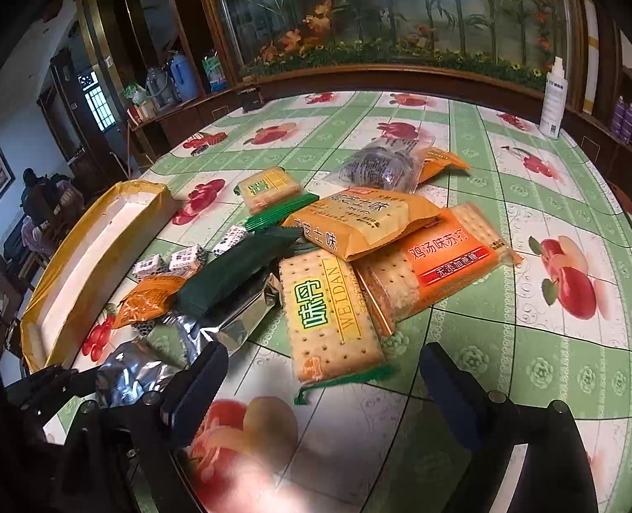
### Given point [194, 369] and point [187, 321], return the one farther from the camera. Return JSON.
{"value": "point [187, 321]"}

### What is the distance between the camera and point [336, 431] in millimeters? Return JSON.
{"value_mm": 113}

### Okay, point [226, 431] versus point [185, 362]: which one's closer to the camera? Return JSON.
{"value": "point [226, 431]"}

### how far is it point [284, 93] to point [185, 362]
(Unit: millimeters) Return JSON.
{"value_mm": 1370}

